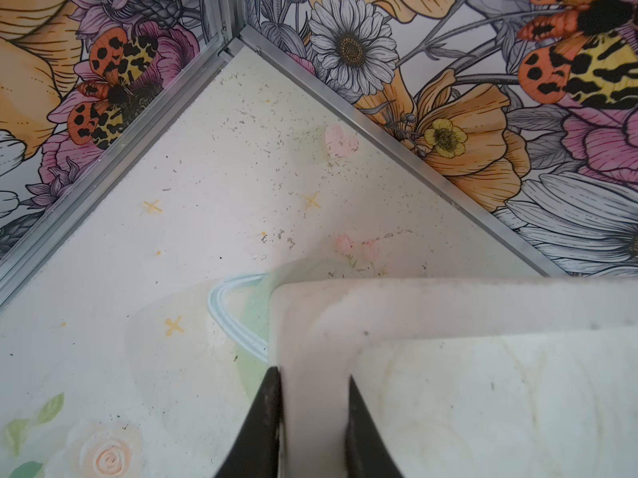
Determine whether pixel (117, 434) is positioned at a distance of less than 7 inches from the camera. no
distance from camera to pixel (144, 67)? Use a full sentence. Looking through the camera, pixel (144, 67) is about 12.6 inches away.
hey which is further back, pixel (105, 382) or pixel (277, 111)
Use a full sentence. In this photo, of pixel (105, 382) and pixel (277, 111), the more distant one is pixel (277, 111).
